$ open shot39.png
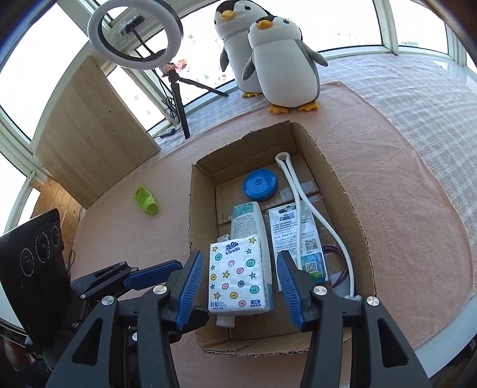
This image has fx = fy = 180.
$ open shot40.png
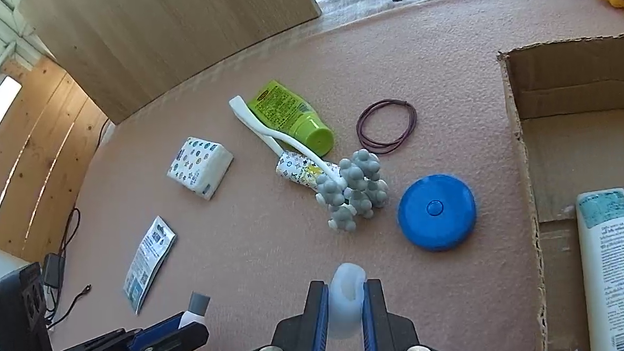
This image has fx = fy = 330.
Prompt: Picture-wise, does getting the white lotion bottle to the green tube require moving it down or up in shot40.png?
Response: Up

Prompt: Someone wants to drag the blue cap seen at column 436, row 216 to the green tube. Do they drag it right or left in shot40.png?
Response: Left

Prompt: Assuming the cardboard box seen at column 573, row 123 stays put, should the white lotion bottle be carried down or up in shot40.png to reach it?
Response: Up

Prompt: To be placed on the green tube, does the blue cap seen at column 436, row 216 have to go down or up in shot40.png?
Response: Up

